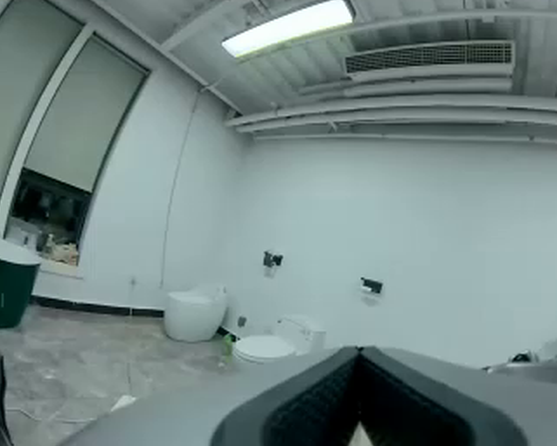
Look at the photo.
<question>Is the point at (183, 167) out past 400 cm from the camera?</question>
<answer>No.</answer>
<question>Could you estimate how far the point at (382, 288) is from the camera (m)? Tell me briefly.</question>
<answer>The point at (382, 288) has a depth from the camera of 1.988 m.</answer>
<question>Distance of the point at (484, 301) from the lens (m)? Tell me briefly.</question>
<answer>Along the camera's viewing axis, the point at (484, 301) is 1.456 m out.</answer>
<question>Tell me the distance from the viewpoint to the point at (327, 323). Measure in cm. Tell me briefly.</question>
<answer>The point at (327, 323) sits 221.7 cm from the camera.</answer>
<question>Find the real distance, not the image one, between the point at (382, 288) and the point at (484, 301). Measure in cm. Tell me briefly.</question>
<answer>From the point at (382, 288) to the point at (484, 301) it is 81.4 cm.</answer>
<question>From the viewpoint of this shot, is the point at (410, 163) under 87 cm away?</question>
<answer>No.</answer>
